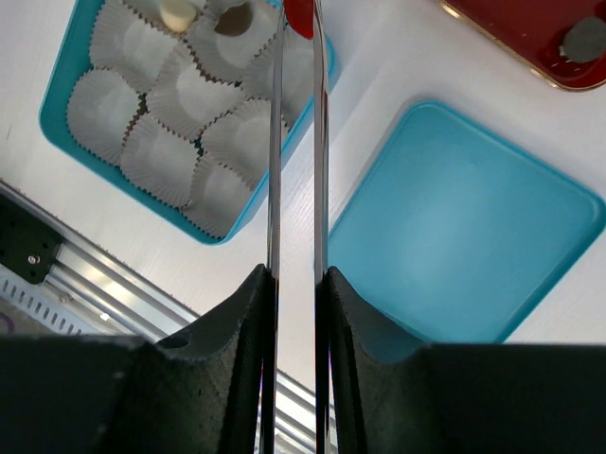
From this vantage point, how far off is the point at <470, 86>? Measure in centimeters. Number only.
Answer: 28.6
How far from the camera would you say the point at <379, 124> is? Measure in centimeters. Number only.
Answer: 30.5
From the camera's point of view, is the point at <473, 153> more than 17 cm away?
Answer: yes
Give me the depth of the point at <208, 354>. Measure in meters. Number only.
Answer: 0.067
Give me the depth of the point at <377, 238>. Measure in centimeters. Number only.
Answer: 33.2
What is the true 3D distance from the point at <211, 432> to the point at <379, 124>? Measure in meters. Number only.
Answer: 0.281
